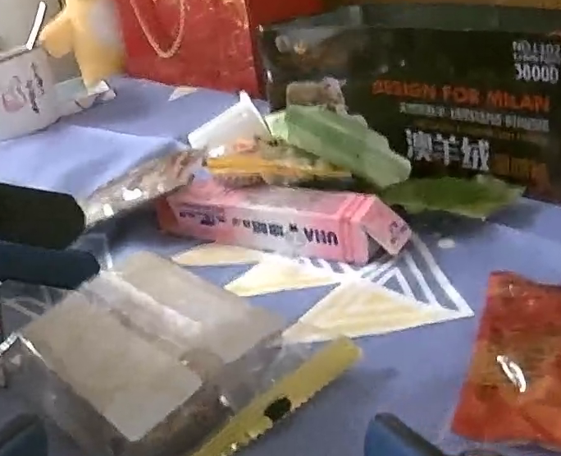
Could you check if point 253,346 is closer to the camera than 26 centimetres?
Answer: yes
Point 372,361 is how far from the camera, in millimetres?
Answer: 202 millimetres
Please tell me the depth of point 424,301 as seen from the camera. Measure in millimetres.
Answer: 227 millimetres
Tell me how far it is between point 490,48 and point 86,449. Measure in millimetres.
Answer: 246 millimetres
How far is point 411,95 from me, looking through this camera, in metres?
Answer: 0.314 metres
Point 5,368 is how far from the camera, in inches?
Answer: 8.4 inches
